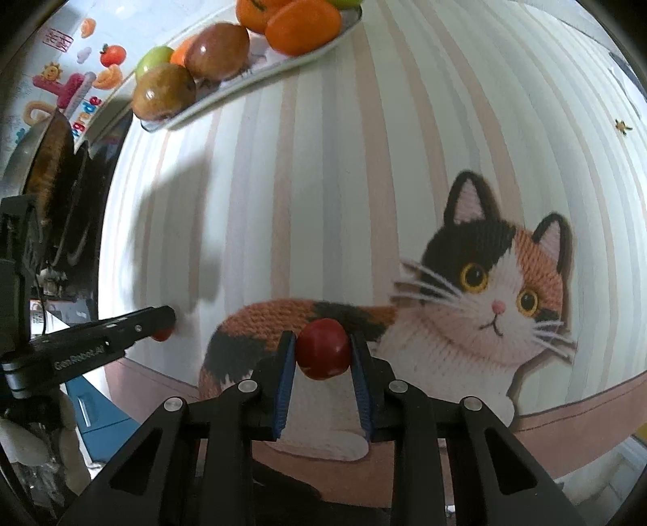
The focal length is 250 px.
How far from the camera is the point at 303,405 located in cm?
14.7

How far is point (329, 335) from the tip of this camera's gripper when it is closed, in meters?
0.020

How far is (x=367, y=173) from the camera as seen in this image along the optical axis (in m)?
0.144

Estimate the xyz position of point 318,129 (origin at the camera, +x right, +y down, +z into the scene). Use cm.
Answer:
(-0.3, -10.4, 15.6)

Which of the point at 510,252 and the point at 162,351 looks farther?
the point at 162,351

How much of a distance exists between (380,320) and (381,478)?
11.6 centimetres

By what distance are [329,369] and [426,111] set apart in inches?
6.68

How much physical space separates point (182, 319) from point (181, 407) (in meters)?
0.143

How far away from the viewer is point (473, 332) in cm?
11.9

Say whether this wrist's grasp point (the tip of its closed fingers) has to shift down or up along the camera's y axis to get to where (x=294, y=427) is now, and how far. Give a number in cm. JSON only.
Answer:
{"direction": "down", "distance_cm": 6.7}

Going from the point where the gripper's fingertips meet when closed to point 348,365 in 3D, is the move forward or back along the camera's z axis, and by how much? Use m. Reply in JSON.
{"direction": "back", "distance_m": 0.018}

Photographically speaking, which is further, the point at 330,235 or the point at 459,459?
the point at 330,235

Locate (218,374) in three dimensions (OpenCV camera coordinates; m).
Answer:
(-0.079, 0.075, 0.169)

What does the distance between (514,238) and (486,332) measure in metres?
0.058

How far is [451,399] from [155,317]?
206 millimetres

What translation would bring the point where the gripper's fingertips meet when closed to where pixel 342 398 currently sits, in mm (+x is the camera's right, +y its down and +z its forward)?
(11, 38, 10)

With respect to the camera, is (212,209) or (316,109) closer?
(316,109)

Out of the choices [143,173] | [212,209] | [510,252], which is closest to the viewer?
[510,252]

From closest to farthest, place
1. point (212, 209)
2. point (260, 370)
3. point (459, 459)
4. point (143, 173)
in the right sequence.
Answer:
point (459, 459)
point (260, 370)
point (212, 209)
point (143, 173)

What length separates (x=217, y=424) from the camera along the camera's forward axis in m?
0.056

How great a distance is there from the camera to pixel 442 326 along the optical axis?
0.125 m

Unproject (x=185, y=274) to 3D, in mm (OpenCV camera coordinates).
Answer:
(-113, -1, 186)

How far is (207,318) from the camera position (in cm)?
17.5

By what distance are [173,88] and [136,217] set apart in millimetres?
150

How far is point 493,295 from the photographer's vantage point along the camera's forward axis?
11.7 centimetres

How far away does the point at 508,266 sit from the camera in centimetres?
11.4

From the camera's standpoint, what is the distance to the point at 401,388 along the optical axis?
74mm
